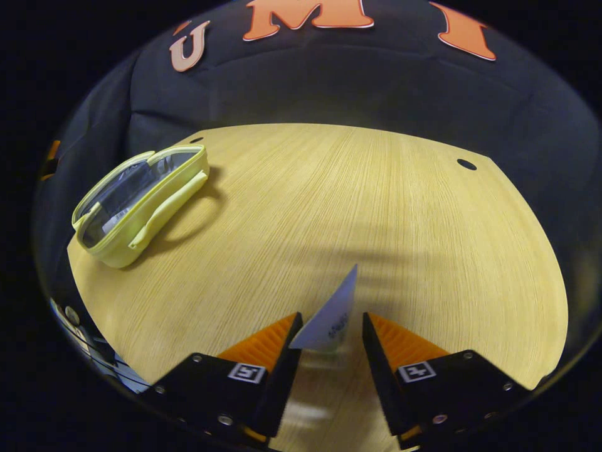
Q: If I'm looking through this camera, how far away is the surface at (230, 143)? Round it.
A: ~51 centimetres
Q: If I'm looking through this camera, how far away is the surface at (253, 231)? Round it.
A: ~25 centimetres
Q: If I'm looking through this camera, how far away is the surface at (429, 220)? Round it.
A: ~23 centimetres
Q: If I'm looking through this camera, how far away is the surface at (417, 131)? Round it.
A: ~43 centimetres
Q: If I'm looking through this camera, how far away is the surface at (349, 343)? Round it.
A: ~14 centimetres
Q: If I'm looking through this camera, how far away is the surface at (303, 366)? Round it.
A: ~13 centimetres
